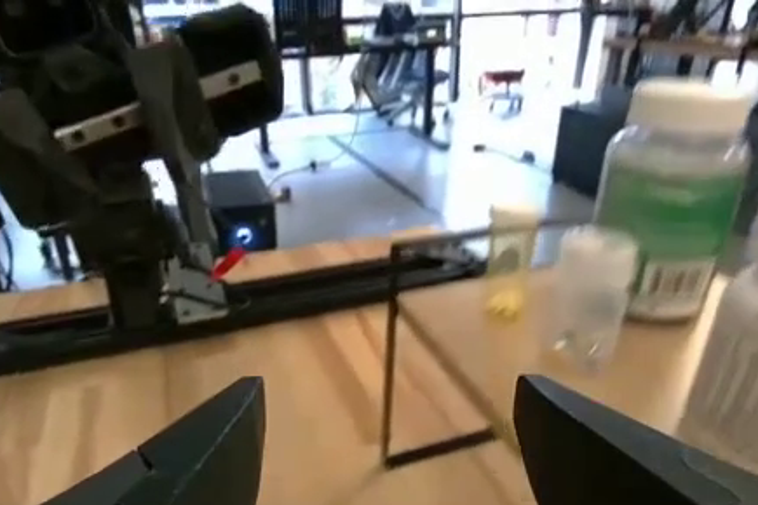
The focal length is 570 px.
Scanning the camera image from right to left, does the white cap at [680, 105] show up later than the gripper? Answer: No.
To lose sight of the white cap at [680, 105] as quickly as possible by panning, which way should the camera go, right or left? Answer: Left.
